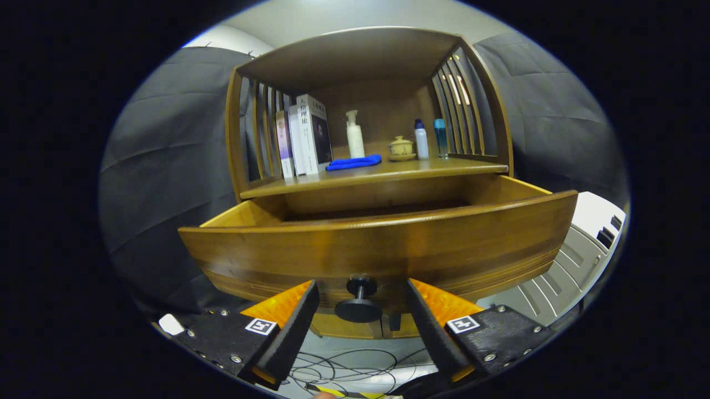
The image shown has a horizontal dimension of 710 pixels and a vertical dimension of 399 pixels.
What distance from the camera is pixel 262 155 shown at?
1.341 ft

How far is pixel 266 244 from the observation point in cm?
14.7

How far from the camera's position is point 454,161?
0.379 metres

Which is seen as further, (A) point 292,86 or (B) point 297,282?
(A) point 292,86

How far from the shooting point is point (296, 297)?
0.111 m

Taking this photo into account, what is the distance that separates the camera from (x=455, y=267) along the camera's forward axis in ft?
0.462

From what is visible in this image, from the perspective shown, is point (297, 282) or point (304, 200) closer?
point (297, 282)

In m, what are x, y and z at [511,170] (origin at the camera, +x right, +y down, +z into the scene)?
(0.269, -0.075, 0.236)

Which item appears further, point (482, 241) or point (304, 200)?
point (304, 200)

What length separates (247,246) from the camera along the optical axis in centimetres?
15.2

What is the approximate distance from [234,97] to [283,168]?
292 mm

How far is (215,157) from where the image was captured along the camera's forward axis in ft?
2.441

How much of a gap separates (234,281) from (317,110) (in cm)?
55.1

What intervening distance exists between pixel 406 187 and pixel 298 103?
1.307 ft

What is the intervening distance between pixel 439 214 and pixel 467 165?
23.1 centimetres

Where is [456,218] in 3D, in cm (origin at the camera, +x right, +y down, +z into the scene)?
(7.1, 1.0, 12.2)

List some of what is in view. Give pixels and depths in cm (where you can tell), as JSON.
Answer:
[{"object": "cabinet", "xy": [366, 110], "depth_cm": 55.9}, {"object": "blue cloth", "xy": [354, 162], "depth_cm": 47.8}, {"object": "drawer", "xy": [377, 249], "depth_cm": 13.7}, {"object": "blue cap", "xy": [419, 124], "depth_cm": 45.8}, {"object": "dark round knob", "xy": [358, 302]}, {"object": "worktop", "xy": [377, 173], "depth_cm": 30.5}]

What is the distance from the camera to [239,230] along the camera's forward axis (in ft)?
0.483
